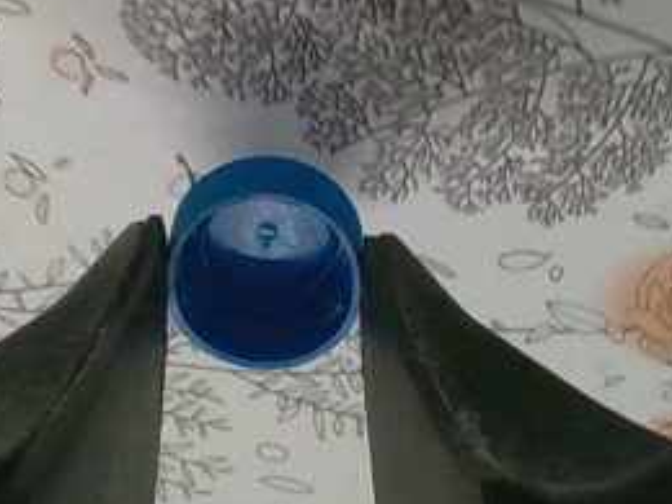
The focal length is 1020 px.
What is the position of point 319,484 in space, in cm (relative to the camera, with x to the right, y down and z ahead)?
(-0.4, 5.0, 22.8)

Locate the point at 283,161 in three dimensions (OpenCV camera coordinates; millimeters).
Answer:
(-8, -14, 151)

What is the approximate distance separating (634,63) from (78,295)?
8.9cm

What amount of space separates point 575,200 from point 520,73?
2.7 cm

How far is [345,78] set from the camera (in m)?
0.158

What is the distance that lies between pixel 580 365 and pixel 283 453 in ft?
0.217

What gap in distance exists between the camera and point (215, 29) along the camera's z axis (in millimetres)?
153

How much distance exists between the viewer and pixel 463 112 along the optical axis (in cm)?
16.0

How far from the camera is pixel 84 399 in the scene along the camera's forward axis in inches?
3.33

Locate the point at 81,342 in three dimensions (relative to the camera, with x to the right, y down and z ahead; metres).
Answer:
(-0.024, 0.009, 0.098)

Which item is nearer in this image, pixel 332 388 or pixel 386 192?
pixel 386 192

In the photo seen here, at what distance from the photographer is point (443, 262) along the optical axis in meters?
0.182

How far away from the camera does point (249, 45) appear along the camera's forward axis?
0.155 m

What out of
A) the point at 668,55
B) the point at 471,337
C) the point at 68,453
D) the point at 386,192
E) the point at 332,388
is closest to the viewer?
the point at 68,453

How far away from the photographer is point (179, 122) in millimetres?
166

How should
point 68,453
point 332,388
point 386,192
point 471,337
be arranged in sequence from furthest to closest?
point 332,388
point 386,192
point 471,337
point 68,453

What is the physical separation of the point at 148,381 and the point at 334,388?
0.351 ft

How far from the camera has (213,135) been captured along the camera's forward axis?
6.59 inches

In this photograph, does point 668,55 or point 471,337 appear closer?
point 471,337

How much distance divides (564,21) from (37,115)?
87mm

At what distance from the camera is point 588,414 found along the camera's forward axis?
0.276 ft
